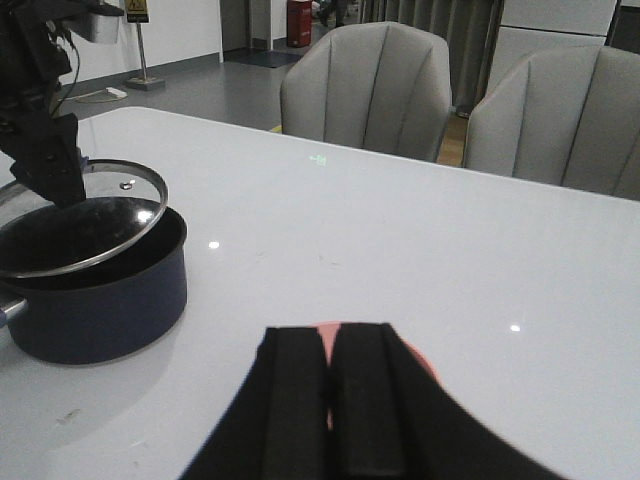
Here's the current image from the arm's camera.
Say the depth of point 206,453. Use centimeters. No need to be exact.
About 7 cm.
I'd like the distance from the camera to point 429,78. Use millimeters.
About 1173 mm.
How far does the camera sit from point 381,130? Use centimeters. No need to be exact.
About 130 cm.
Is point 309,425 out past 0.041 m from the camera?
Yes.
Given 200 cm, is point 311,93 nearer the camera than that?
Yes.
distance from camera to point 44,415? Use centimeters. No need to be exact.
About 38 cm.
